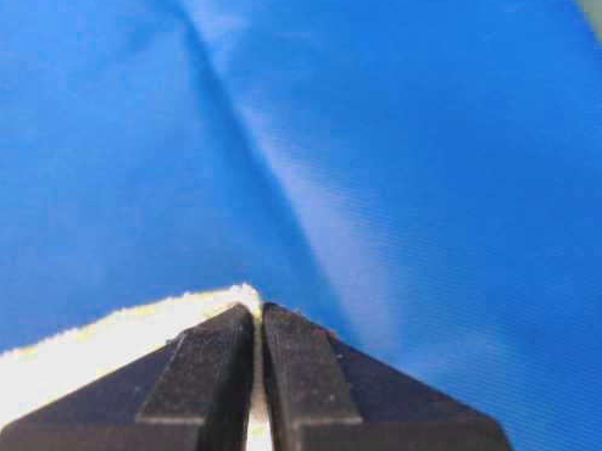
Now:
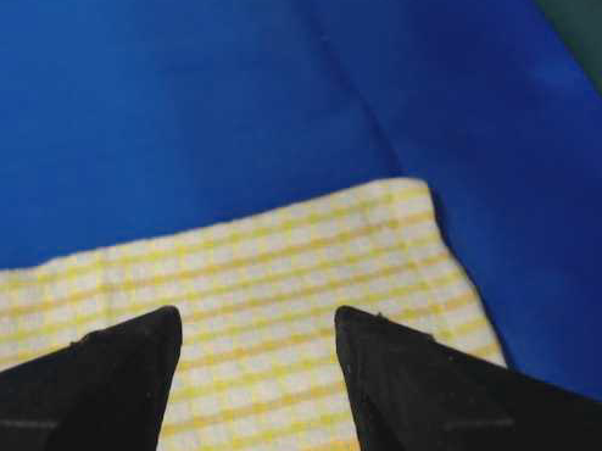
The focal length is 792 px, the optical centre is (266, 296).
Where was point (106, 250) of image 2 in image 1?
out of view
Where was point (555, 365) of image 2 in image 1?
out of view
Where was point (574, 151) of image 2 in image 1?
[509, 89]
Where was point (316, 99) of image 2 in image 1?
[110, 31]
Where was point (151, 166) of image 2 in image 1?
out of view
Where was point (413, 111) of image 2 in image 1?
[262, 38]
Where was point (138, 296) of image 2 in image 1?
out of view
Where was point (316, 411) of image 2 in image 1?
out of view
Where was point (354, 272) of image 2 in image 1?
hidden
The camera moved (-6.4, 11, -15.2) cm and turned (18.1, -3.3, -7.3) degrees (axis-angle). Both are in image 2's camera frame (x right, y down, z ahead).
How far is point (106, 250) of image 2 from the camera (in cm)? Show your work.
In image 1: out of view, so can't triangulate
Estimated depth ~ 40.5 cm
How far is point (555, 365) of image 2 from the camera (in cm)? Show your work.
In image 1: out of view, so can't triangulate
Estimated depth ~ 36.2 cm
